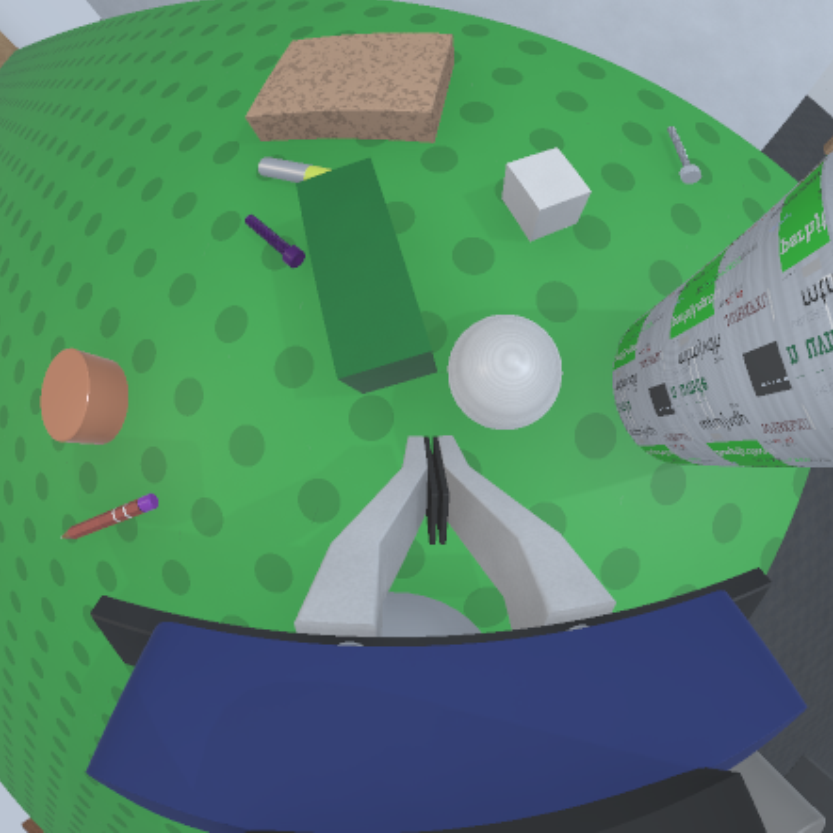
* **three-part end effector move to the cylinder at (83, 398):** left 6 inches, up 0 inches and forward 1 inch
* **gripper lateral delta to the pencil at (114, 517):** left 6 inches
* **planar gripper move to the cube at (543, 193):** right 2 inches and up 3 inches
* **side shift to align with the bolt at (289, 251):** left 2 inches
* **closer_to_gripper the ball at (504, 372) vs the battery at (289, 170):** the ball
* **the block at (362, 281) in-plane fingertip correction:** left 1 inch and up 2 inches
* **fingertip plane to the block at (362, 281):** 1 inch
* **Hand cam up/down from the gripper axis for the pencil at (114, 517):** down
